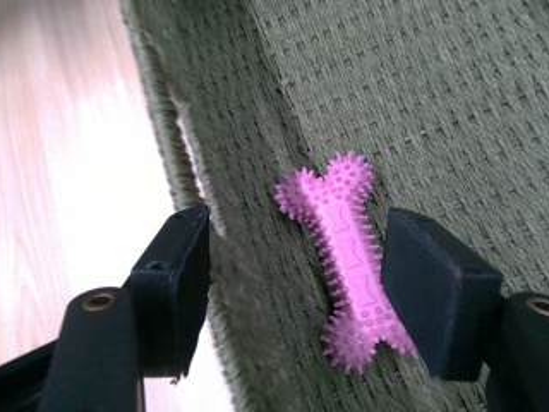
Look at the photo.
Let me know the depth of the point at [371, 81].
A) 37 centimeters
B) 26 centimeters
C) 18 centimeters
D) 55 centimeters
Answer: B) 26 centimeters
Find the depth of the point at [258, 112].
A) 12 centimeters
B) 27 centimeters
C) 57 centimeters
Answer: B) 27 centimeters
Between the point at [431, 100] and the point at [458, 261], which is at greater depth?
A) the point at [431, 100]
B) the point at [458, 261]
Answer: A) the point at [431, 100]
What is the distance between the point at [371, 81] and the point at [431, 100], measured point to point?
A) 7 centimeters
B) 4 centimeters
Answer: B) 4 centimeters
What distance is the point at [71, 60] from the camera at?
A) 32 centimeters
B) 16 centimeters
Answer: A) 32 centimeters
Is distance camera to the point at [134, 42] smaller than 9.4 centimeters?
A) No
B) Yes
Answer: A) No
